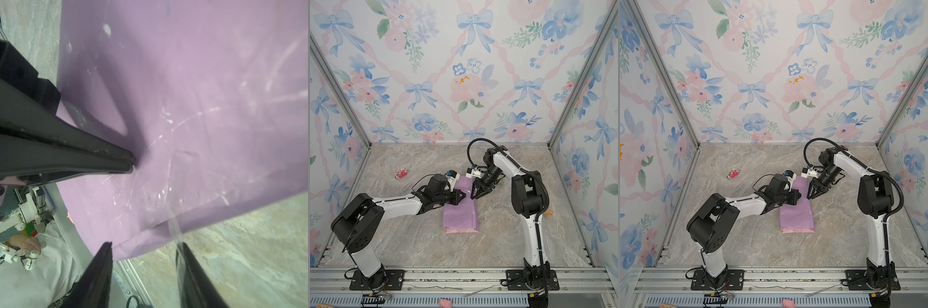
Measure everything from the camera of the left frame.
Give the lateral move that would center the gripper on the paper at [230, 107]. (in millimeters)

23 millimeters right

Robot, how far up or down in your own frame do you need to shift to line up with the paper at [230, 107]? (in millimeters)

78 millimeters up

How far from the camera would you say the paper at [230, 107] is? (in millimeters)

45 millimeters

